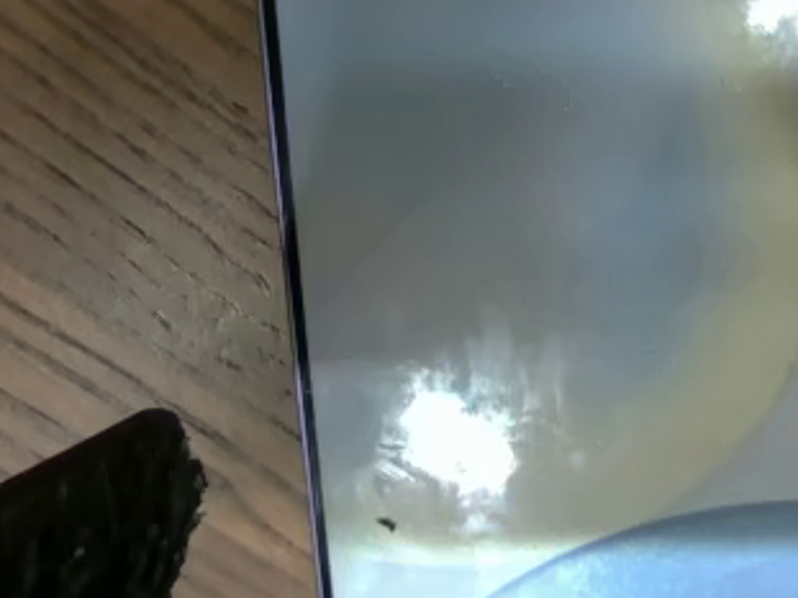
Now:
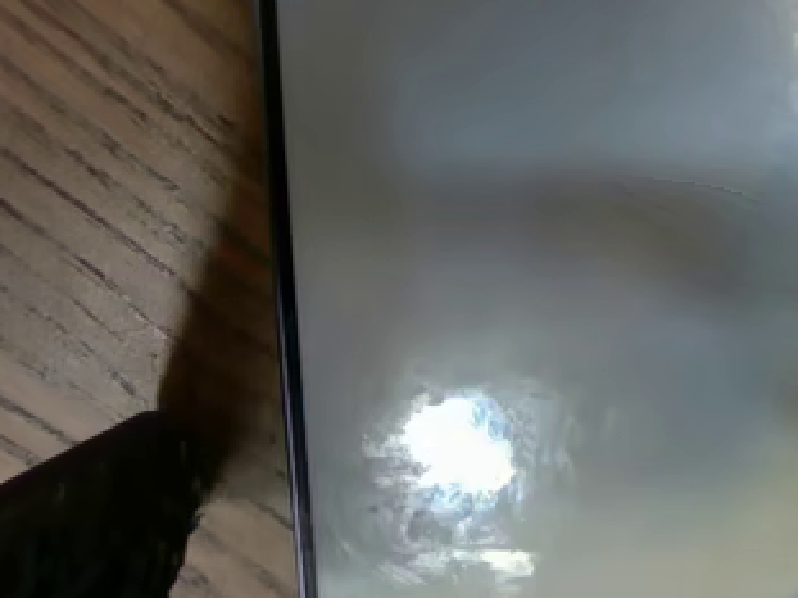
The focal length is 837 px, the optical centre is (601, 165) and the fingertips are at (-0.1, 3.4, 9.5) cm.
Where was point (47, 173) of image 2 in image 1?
[99, 151]
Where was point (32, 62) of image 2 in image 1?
[86, 65]
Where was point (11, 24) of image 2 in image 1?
[70, 35]
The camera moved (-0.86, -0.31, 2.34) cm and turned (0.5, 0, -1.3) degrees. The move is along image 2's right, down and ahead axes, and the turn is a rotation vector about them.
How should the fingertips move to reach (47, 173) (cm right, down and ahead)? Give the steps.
Same point in image 1: (99, 151)
Lens distortion: small
With the camera's turn undone = (99, 151) rotated by (-0.5, 0, 1.3) degrees = (99, 147)
Disparity in x = 99 - 47 = 52 px
Pixels from centre = 99 - 601 = -502 px
Depth = (focal length * move right - pixels from centre * move ahead) / disparity = (837 * (-0.86) - (-502) * 2.34) / 52 = (-719.82 - (-1174.68)) / 52 = 454.86 / 52 = 8.7 cm
Right of the camera = (x - centre x) * depth / focal length = (47 - 601) * 8.7 / 837 = -5.8 cm
Down from the camera = (y - centre y) * depth / focal length = (173 - 165) * 8.7 / 837 = 0.1 cm
From the fingertips = (right, down, depth) - fingertips = (-5.8, 0.1, 8.7) - (-0.1, 3.4, 9.5) = (-5.7, -3.3, -0.8) cm
Would the fingertips close on that exact spot? no
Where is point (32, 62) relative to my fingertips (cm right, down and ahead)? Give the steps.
Same point in image 1: (86, 65)
Lens distortion: small
With the camera's turn undone = (86, 65) rotated by (-0.5, 0, 1.3) degrees = (89, 61)
Disparity in x = 89 - 32 = 57 px
Pixels from centre = 89 - 601 = -512 px
Depth = (focal length * move right - pixels from centre * move ahead) / disparity = (837 * (-0.86) - (-512) * 2.34) / 57 = (-719.82 - (-1198.08)) / 57 = 478.26 / 57 = 8.4 cm
Right of the camera = (x - centre x) * depth / focal length = (32 - 601) * 8.4 / 837 = -5.7 cm
Down from the camera = (y - centre y) * depth / focal length = (62 - 165) * 8.4 / 837 = -1.0 cm
From the fingertips = (right, down, depth) - fingertips = (-5.7, -1.0, 8.4) - (-0.1, 3.4, 9.5) = (-5.6, -4.4, -1.1) cm
Would the fingertips close on that exact spot? no
